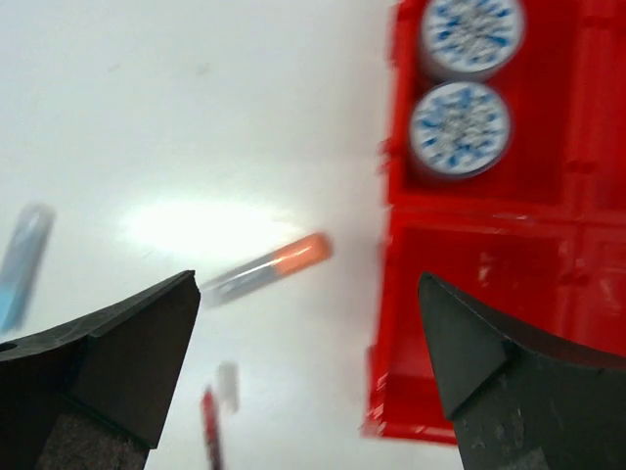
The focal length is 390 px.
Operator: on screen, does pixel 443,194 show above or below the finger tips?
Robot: above
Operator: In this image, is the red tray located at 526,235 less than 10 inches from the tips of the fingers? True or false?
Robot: true
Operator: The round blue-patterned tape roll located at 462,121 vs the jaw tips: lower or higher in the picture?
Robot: higher
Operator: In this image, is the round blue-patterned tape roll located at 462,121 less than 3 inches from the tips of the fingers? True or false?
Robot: false
